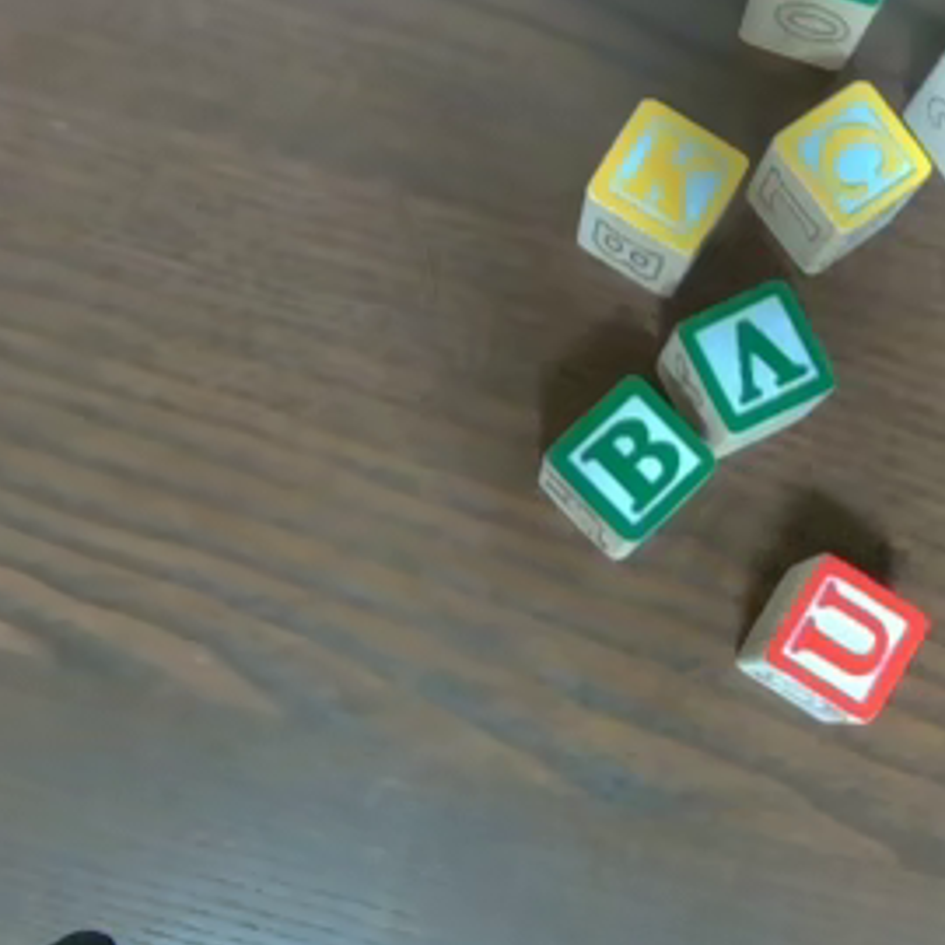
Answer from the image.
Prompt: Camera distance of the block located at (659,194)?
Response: Approximately 27.3 cm.

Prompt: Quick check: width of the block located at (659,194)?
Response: Around 3.0 cm across.

